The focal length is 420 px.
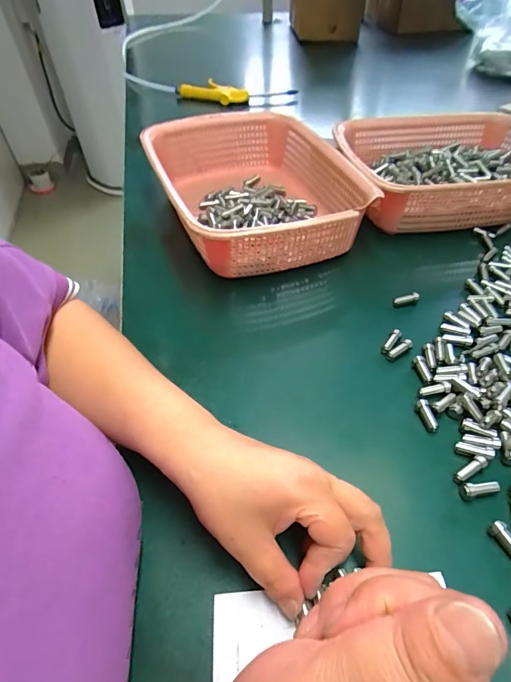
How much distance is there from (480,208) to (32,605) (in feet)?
1.829

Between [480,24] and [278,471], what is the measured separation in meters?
1.181

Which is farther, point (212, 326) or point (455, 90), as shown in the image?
point (455, 90)

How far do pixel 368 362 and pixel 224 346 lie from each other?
0.442ft

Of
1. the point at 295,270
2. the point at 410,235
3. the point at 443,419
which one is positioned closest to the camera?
the point at 443,419

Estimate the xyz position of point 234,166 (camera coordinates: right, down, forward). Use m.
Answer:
(-0.028, -0.246, 0.630)

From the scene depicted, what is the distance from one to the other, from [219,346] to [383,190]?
0.801 feet

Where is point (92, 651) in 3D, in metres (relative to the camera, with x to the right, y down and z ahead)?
(-0.075, 0.144, 0.186)

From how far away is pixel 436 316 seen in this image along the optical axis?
1.339 feet

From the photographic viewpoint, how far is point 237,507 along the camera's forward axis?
0.221 meters

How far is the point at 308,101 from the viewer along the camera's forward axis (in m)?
1.235

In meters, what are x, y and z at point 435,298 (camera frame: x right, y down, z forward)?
(0.193, -0.044, 0.438)

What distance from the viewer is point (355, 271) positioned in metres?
0.478

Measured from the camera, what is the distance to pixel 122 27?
6.369 ft

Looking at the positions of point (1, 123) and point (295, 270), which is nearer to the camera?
point (295, 270)

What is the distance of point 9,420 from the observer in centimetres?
20.7

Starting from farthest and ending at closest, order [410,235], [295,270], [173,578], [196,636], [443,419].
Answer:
[410,235]
[295,270]
[443,419]
[173,578]
[196,636]

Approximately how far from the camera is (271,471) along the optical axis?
224 mm

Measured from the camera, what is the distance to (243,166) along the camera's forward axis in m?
0.643

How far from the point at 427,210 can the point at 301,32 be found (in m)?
1.216

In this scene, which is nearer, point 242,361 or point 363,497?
point 363,497

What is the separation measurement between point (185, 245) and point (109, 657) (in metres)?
0.424

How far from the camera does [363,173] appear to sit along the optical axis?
495 millimetres
